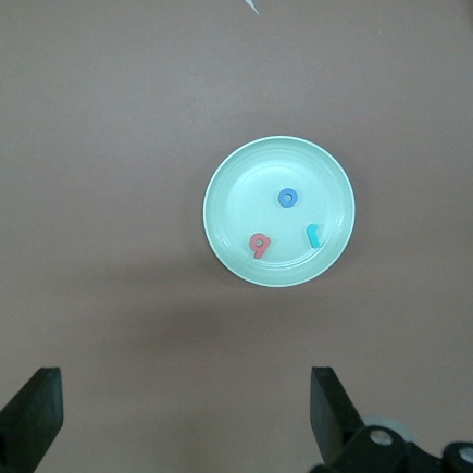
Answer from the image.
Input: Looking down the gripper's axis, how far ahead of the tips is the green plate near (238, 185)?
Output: In the pointing direction, the distance still to close between the jaws and the green plate near (238, 185) is 405 mm.
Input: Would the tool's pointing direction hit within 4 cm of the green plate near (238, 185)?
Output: No.
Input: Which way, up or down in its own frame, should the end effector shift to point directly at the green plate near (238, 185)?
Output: To aim directly at the green plate near (238, 185), the end effector must shift, in its own frame, up.
